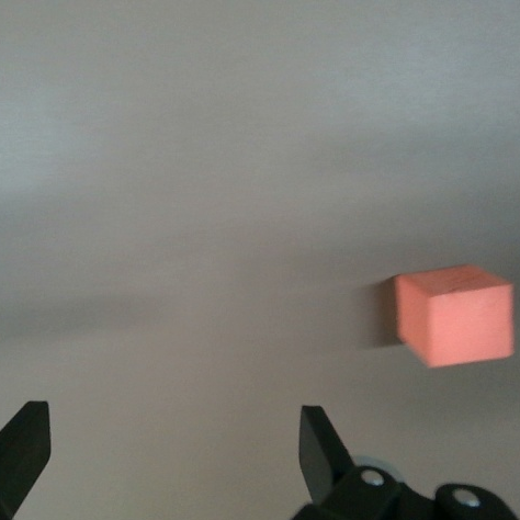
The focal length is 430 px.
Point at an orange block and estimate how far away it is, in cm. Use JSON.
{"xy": [455, 309], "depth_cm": 31.9}
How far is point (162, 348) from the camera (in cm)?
40.0
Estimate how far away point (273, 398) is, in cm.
41.0
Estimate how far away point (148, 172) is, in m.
0.355
